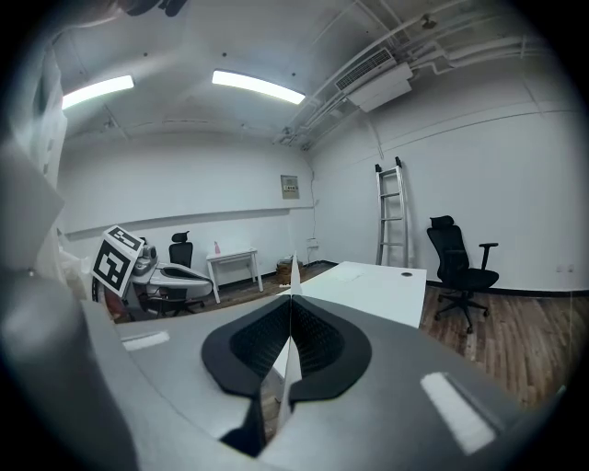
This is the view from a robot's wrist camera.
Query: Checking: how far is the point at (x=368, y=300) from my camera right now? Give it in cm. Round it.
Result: Roughly 49 centimeters from the viewpoint.
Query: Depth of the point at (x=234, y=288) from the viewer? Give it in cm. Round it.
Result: 226 centimeters.
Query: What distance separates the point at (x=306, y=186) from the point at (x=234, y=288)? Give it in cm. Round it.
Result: Roughly 260 centimeters.
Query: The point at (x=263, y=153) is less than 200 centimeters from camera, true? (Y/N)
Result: N.
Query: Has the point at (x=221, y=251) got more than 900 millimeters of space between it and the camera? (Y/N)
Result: Y.
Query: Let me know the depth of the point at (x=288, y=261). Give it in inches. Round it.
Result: About 101 inches from the camera.
